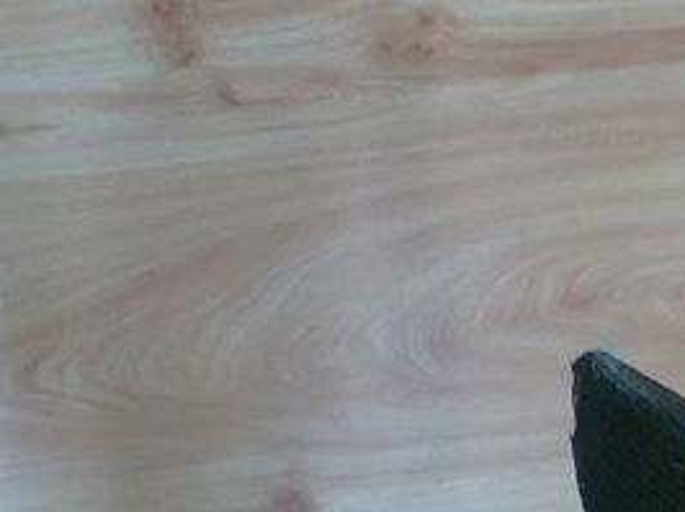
<question>Give me the depth of the spot at pixel 336,379. In millimetres, please. Return JSON.</question>
<answer>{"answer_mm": 349}</answer>
<question>Give me the depth of the spot at pixel 642,230. In millimetres, please. Return JSON.</question>
<answer>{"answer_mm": 381}</answer>
<question>Give me the depth of the spot at pixel 263,330. In millimetres, please. Return JSON.</question>
<answer>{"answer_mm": 343}</answer>
<question>Give me the depth of the spot at pixel 485,109. In millimetres, please. Return JSON.</question>
<answer>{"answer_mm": 367}</answer>
<question>Give me the depth of the spot at pixel 493,173. In millimetres, please. Return JSON.</question>
<answer>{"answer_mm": 367}</answer>
<question>Give me the depth of the spot at pixel 24,484. In millimetres, please. Return JSON.</question>
<answer>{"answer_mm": 321}</answer>
